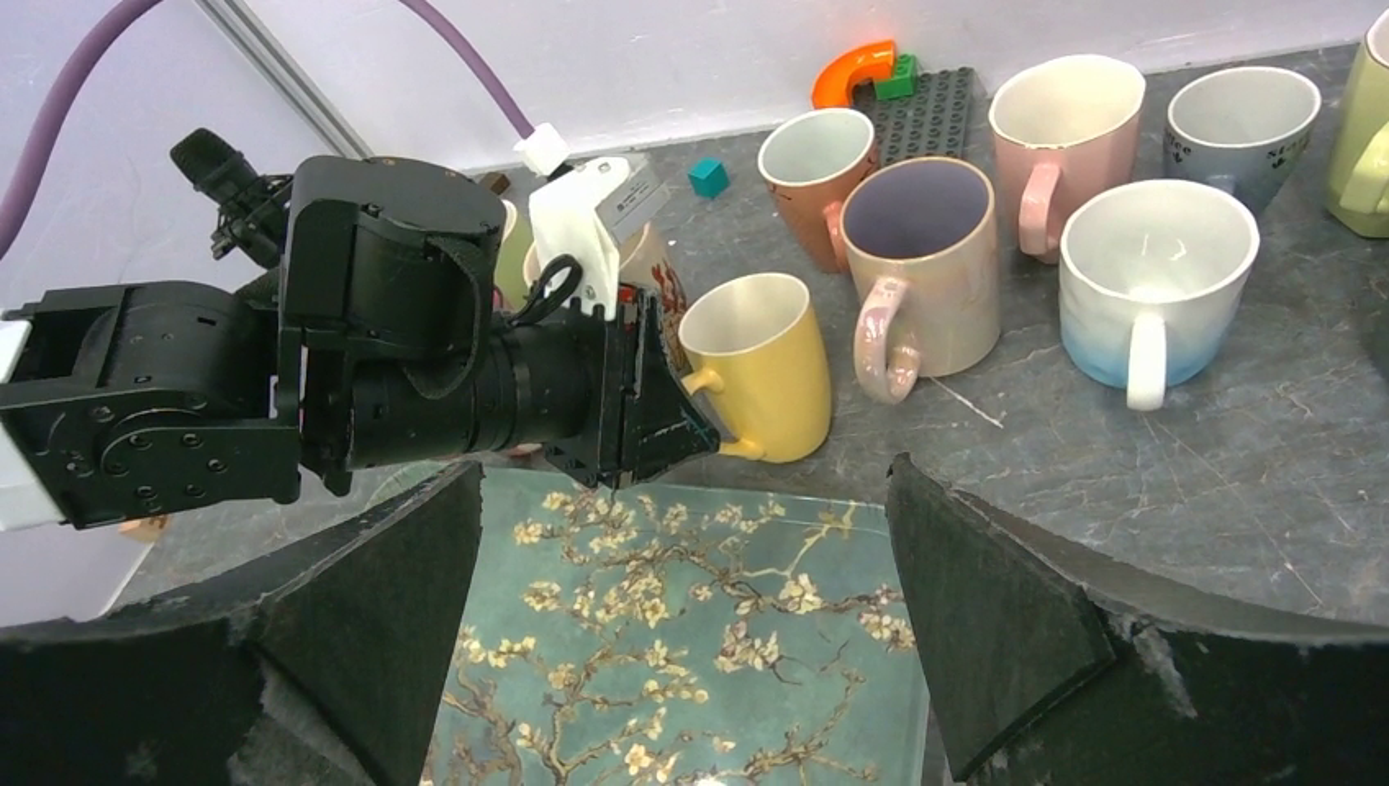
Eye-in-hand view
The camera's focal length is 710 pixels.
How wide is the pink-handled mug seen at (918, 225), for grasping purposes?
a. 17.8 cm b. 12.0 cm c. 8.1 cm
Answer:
c
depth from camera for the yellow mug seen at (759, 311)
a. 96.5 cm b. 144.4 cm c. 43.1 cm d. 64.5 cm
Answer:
c
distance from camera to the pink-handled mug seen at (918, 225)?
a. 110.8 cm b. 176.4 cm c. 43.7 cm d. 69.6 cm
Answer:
c
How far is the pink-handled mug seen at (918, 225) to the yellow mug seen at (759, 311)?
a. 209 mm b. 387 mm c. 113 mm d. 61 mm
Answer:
c
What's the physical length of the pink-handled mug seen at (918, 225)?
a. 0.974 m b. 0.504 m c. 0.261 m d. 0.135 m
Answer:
d
